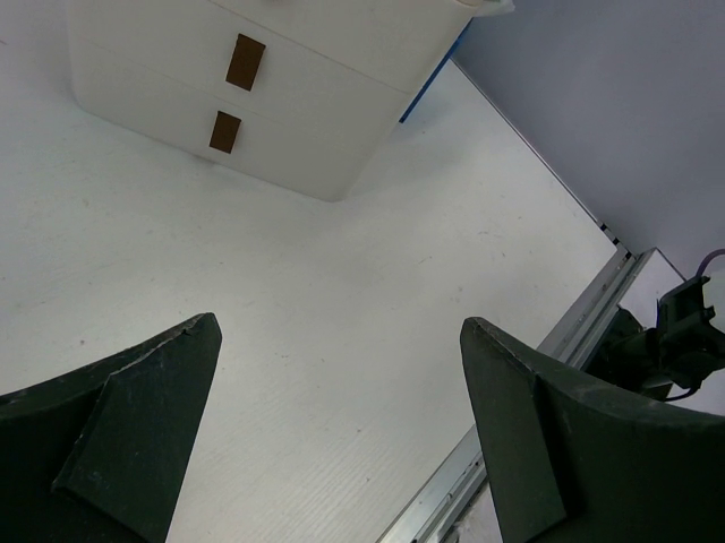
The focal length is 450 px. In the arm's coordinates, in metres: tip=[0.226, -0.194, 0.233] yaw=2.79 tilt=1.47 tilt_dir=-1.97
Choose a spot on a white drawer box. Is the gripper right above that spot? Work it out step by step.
White drawer box: pixel (114, 87)
Spot straight below the gripper: (215, 449)
Error right in the image ≈ -0.139 m
Error up in the image ≈ 0.262 m
Image right, in the arm's axes = (cos(yaw), sin(yaw)) = (cos(2.79), sin(2.79)) = (-0.939, 0.344)
Image up, in the arm's axes = (-sin(yaw), cos(yaw)) = (-0.344, -0.939)
Move = error right · image right + error up · image up = -0.139 · (-0.939, 0.344) + 0.262 · (-0.344, -0.939) = (0.040, -0.294) m
New position = tip + move = (0.226, -0.194) + (0.040, -0.294) = (0.266, -0.488) m
Length of the move = √(0.040² + (-0.294)²) = 0.297 m
Lined up (within 0.02 m)? 0.297 ≥ 0.02, so no
